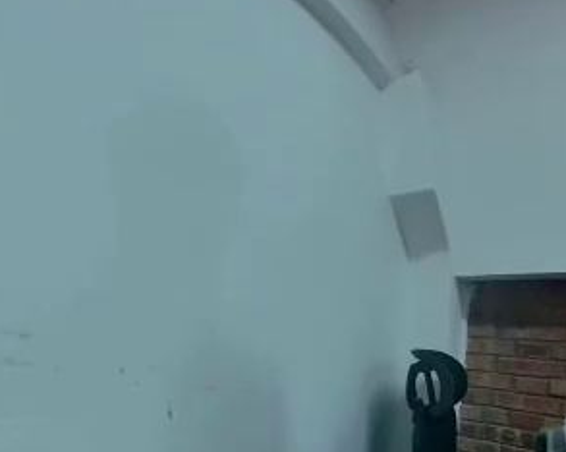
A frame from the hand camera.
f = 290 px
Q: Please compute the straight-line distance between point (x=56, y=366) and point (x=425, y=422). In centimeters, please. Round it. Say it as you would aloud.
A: Seventy-two centimetres.
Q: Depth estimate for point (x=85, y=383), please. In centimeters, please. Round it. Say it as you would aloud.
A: Twenty-six centimetres.
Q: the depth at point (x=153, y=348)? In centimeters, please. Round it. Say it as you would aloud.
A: Thirty-four centimetres.
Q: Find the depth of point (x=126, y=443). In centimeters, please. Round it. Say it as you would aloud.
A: Twenty-six centimetres.
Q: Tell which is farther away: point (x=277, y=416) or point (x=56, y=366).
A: Point (x=277, y=416).
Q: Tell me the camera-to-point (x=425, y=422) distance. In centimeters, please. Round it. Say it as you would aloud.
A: Fifty-four centimetres.
